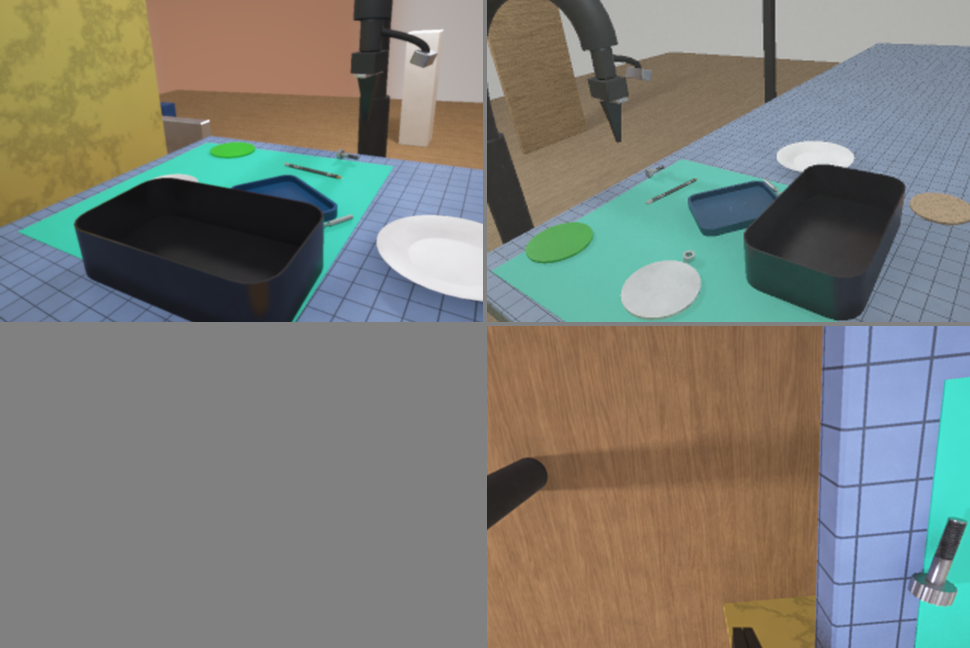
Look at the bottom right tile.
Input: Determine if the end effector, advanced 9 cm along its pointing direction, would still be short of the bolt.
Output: No.
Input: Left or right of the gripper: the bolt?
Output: Right.
